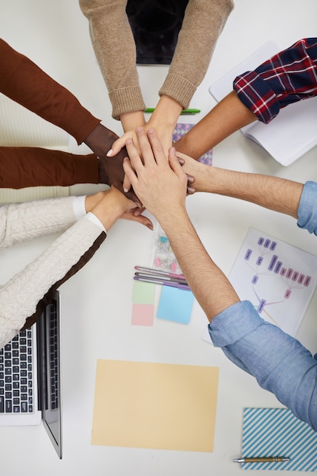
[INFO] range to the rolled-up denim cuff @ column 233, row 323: 135 centimeters
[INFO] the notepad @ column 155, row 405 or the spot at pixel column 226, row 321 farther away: The notepad @ column 155, row 405
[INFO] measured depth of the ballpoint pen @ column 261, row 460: 163 centimeters
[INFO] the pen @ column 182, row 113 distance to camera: 168 centimeters
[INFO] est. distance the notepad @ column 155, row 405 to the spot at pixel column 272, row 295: 40 centimeters
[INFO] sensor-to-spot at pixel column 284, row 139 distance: 160 centimeters
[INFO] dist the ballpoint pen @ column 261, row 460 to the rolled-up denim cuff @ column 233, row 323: 47 centimeters
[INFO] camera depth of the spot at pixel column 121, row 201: 162 centimeters
